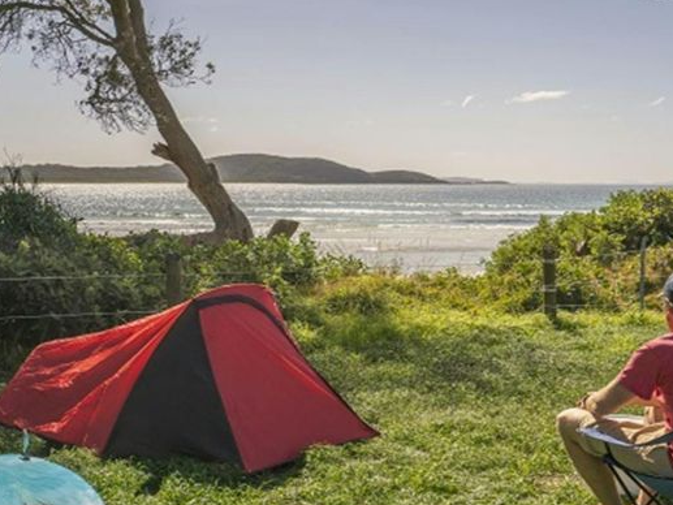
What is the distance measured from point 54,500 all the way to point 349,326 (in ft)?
20.4

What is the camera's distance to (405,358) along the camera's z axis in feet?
29.7

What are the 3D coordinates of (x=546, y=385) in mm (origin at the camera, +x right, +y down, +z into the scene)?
(1814, 1156, 7819)

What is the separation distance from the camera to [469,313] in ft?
42.0

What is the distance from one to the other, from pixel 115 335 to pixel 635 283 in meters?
10.5

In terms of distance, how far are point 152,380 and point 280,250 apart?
27.0ft

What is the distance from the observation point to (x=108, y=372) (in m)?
6.32

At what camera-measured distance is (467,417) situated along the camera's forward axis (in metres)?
6.71

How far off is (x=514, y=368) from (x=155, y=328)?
3737 mm

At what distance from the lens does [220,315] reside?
6.20m

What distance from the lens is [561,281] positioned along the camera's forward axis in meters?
14.1

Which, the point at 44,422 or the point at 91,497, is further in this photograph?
the point at 44,422

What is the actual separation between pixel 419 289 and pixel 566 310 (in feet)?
7.42

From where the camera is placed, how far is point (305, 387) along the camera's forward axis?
246 inches

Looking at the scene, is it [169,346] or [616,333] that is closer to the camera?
[169,346]

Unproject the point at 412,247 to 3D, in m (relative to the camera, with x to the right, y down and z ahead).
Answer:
(2.99, -0.17, 35.94)

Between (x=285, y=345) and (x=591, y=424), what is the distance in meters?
2.79

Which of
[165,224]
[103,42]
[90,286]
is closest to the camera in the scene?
[90,286]

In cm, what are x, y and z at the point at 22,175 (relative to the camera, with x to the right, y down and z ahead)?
(-421, -104, 1206)

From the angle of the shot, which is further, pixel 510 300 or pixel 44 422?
pixel 510 300

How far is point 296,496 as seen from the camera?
5.00 m

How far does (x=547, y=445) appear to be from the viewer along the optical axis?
5.97 meters

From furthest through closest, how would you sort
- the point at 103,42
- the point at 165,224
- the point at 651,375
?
the point at 165,224 → the point at 103,42 → the point at 651,375
